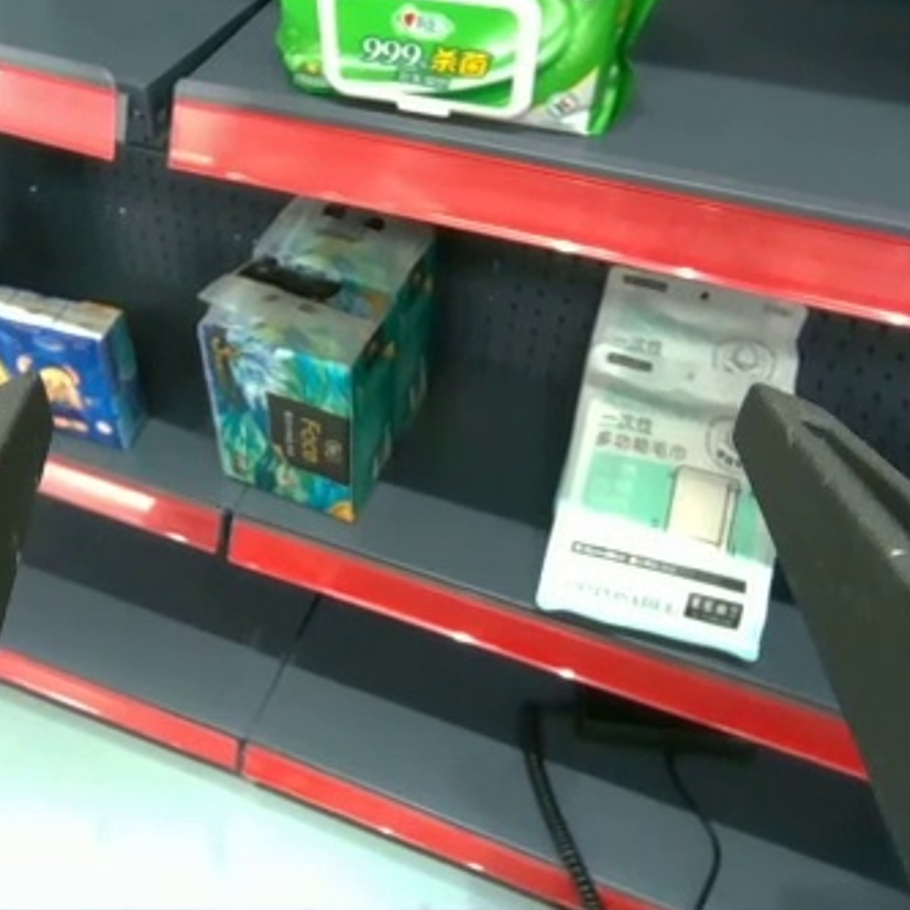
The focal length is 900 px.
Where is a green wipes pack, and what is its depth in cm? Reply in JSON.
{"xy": [438, 28], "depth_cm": 44.0}
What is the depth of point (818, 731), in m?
0.660
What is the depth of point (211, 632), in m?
1.055
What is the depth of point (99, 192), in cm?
86.5
